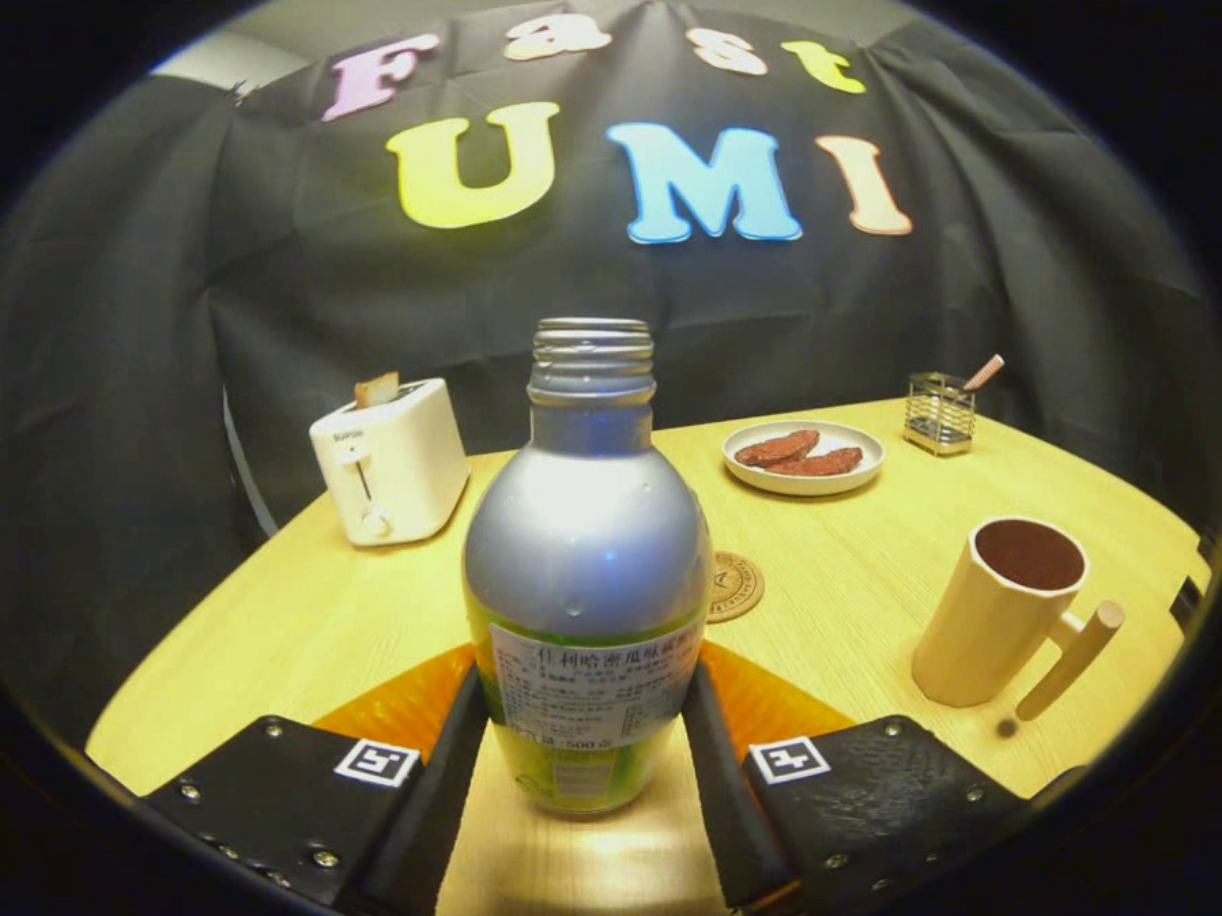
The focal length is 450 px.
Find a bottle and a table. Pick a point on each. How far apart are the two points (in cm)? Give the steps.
Bottle: at (585, 560), depth: about 8.5 cm
Table: at (874, 602), depth: about 25.8 cm
Gap in the image plane: about 22.4 cm
Depth gap = 25.8 - 8.5 = 17.3 cm
Straight-line distance = sqrt(gap in the image plane^2 + depth gap^2) = sqrt(22.4^2 + 17.3^2) = 28.3 cm
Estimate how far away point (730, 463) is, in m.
0.470
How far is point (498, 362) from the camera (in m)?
0.692
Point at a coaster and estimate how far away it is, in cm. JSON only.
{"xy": [734, 585], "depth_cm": 30.6}
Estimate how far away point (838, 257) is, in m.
0.667
